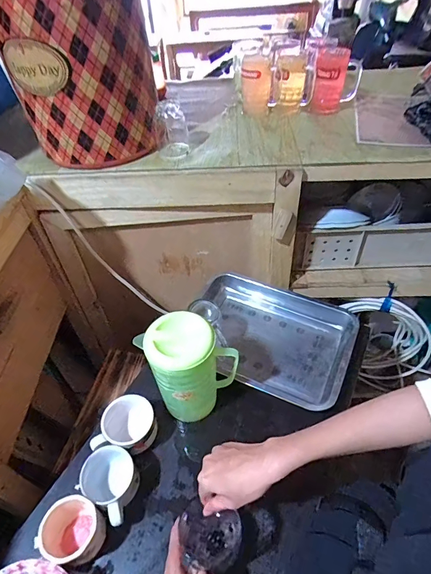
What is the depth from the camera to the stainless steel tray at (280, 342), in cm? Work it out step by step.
Edge pixels: (202, 298), (354, 348)
Physical size across the view ~ 34.1 cm
Size in pixels = sqrt((354 - 202)**2 + (348 - 298)**2) = 160 px
Focal length ~ 360 px
Depth = focal length * physical size / size in pixels = 360 * 34.1 / 160 = 76.7 cm
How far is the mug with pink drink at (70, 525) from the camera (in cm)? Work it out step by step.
Edge pixels: (35, 537), (106, 537)
Physical size across the view ~ 10.2 cm
Size in pixels = 106 - 35 = 71 px
Depth = focal length * physical size / size in pixels = 360 * 10.2 / 71 = 51.7 cm
